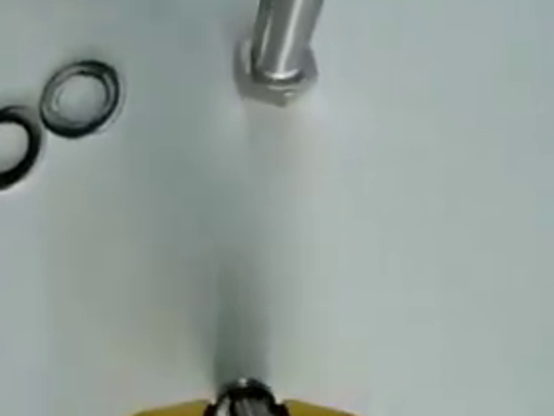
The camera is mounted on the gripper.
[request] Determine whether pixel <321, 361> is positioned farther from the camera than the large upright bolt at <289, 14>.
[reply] yes
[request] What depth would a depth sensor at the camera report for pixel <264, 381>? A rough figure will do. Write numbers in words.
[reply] one hundred thirty-seven millimetres
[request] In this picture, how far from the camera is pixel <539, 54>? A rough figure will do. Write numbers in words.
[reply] one hundred ninety-eight millimetres
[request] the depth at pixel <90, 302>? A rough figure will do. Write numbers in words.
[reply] one hundred thirty-four millimetres
